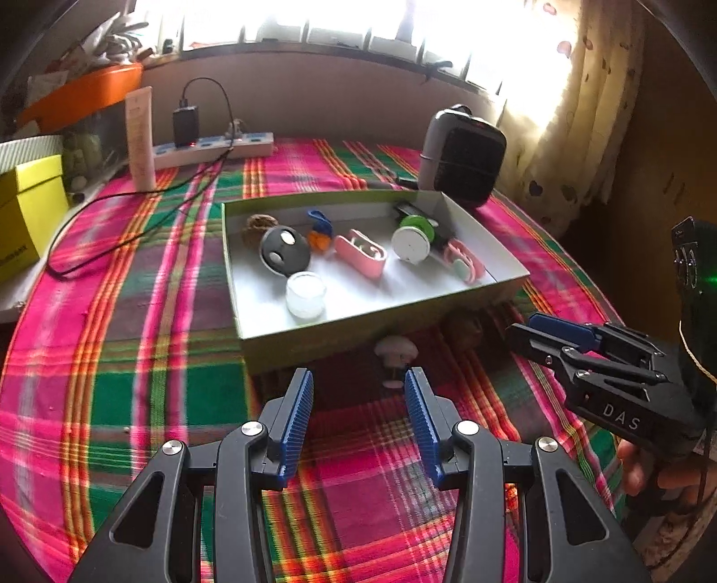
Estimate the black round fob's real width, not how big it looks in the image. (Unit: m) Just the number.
0.042
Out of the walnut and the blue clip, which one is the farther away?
blue clip
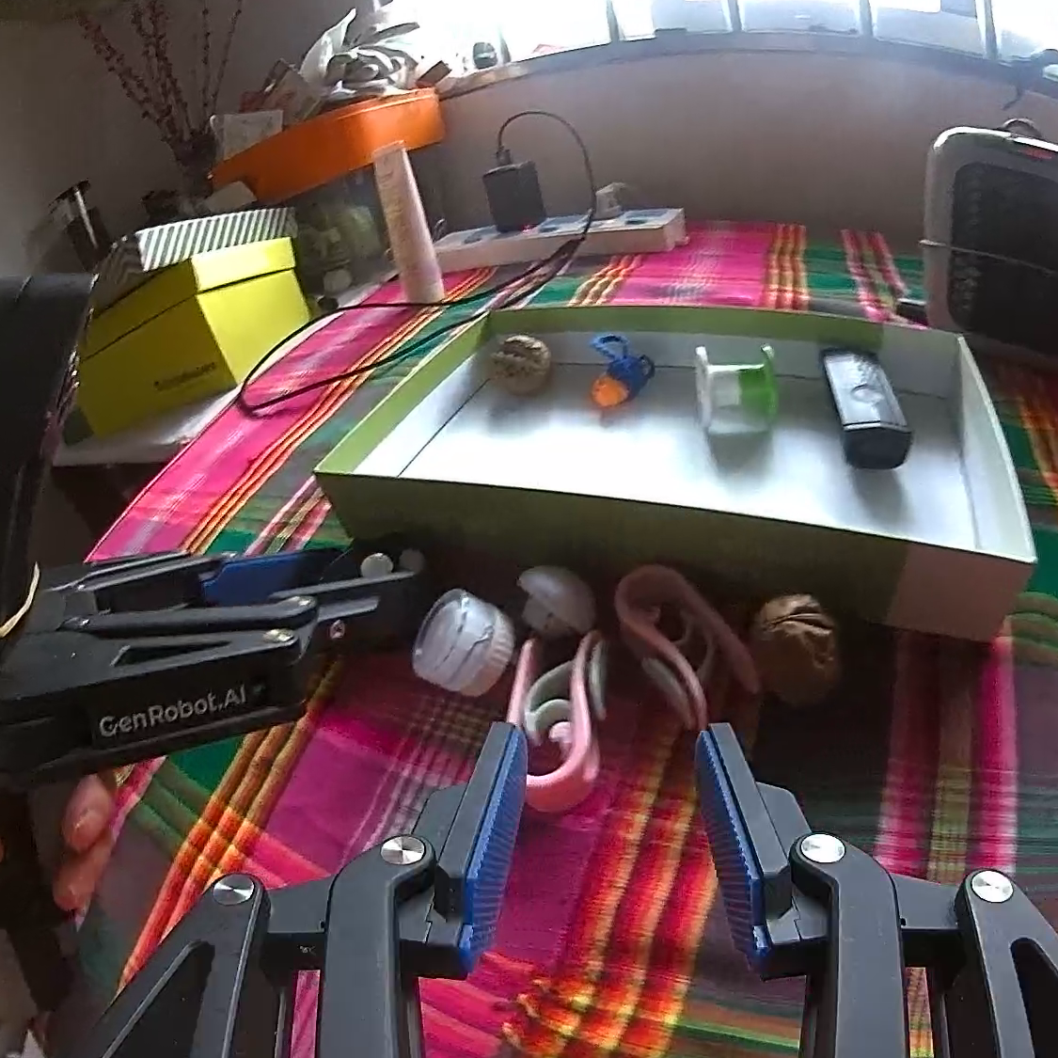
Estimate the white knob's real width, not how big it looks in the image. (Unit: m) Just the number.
0.021
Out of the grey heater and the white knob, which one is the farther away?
grey heater
